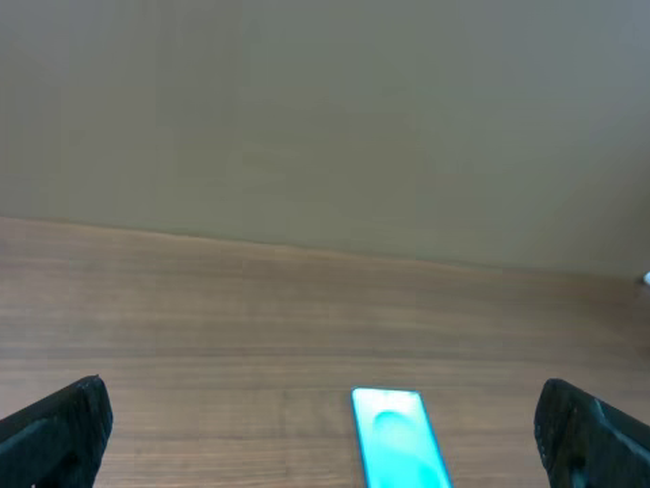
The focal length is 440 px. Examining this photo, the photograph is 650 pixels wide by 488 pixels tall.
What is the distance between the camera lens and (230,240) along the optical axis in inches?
24.88

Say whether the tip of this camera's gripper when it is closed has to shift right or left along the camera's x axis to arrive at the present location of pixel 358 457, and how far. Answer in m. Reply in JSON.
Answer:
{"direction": "right", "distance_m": 0.027}

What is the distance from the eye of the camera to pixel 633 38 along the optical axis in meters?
0.591

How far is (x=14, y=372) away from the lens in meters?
0.364

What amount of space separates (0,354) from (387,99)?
19.85 inches

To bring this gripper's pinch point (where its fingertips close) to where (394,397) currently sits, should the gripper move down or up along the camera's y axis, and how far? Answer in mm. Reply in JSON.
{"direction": "down", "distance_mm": 113}

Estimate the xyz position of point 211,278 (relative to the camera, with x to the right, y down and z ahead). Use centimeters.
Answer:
(-13.9, 4.2, 54.1)

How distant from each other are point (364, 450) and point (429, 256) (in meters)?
0.411

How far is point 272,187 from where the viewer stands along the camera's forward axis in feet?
2.020

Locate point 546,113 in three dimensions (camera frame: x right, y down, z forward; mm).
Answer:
(319, -188, 625)

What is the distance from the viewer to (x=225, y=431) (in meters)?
0.355

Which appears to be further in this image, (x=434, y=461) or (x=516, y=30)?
(x=516, y=30)

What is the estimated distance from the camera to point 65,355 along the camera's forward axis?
0.389 metres

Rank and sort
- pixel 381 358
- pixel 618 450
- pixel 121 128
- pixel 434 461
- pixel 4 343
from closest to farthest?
pixel 618 450, pixel 434 461, pixel 4 343, pixel 381 358, pixel 121 128

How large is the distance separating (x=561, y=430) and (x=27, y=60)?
60.8 centimetres

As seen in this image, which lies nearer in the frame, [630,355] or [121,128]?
[121,128]

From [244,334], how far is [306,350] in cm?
6.8

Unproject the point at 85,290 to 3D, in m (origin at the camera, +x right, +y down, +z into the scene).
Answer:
(-0.257, 0.050, 0.473)

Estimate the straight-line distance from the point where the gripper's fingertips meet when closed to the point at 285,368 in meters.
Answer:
0.351

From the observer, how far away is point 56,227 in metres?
0.570

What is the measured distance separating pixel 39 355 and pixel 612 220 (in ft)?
2.742

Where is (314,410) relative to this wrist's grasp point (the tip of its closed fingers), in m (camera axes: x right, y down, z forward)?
(-0.009, 0.115, 0.299)

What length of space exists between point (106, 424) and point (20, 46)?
0.550 meters

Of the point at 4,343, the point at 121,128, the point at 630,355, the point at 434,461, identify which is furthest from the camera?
the point at 630,355

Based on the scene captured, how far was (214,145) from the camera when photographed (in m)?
0.574

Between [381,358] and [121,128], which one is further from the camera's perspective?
[121,128]

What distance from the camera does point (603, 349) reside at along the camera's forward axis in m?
0.586
